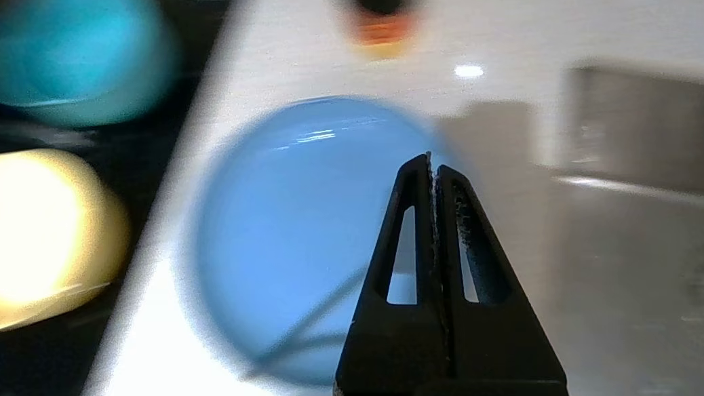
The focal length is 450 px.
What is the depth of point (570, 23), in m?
0.365
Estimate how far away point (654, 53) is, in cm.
35.1
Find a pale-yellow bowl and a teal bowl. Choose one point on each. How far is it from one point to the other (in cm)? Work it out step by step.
Pale-yellow bowl: pixel (19, 241), depth ~ 31.9 cm
Teal bowl: pixel (72, 47), depth ~ 37.1 cm
Offset in the image plane ~ 15.8 cm
Depth offset = 37.1 - 31.9 = 5.2 cm
Straight-line distance = sqrt(offset in the image plane**2 + depth offset**2) = sqrt(15.8**2 + 5.2**2) = 16.6 cm
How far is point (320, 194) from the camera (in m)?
0.327
